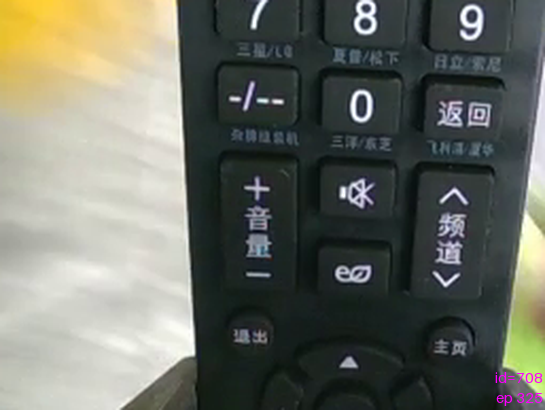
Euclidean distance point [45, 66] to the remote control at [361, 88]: 208 mm
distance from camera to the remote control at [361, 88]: 108 mm
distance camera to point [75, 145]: 308 mm
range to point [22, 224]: 293 mm
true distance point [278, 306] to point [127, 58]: 223 mm
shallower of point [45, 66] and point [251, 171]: Point [251, 171]
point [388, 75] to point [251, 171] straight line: 22 mm
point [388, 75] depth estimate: 108 mm
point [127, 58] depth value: 327 mm
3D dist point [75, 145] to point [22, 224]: 35 mm
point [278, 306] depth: 121 mm
